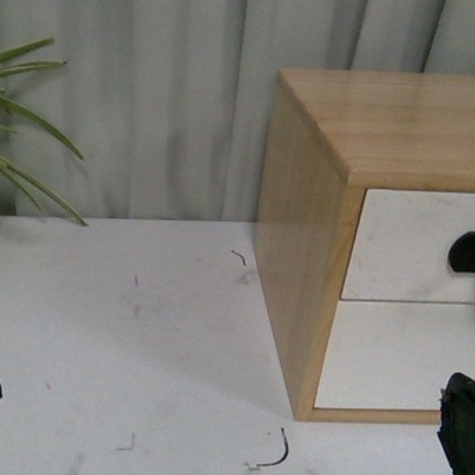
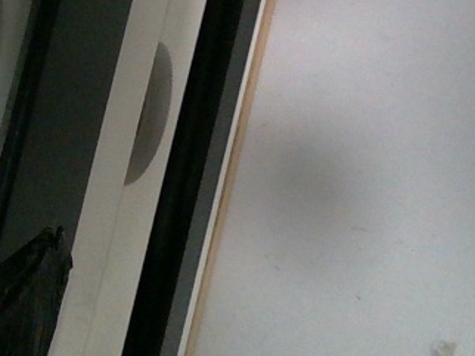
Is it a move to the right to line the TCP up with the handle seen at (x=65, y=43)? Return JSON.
{"answer": false}
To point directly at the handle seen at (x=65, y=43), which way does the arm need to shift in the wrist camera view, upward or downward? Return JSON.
{"answer": "up"}
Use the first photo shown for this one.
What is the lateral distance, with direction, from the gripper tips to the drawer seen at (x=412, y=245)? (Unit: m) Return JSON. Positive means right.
{"right_m": 0.145}
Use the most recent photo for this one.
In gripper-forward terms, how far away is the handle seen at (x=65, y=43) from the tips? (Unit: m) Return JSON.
{"answer_m": 0.016}
